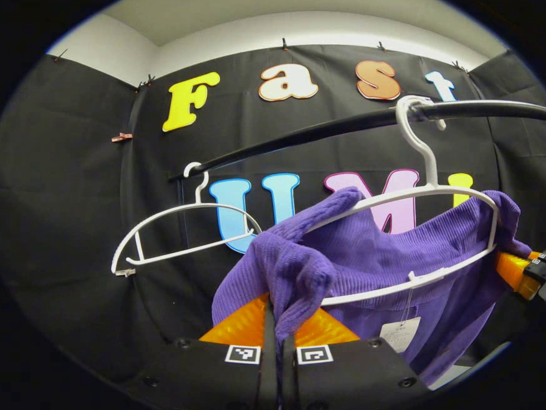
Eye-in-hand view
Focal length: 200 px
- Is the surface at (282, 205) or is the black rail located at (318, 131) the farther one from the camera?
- the surface at (282, 205)
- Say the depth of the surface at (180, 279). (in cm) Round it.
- roughly 75 centimetres
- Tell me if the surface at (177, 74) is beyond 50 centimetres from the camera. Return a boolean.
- true
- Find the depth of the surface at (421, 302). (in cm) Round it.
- roughly 15 centimetres
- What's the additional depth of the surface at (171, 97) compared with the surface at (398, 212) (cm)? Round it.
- roughly 15 centimetres
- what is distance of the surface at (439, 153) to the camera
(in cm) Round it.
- roughly 48 centimetres
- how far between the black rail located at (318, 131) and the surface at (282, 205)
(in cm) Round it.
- roughly 45 centimetres
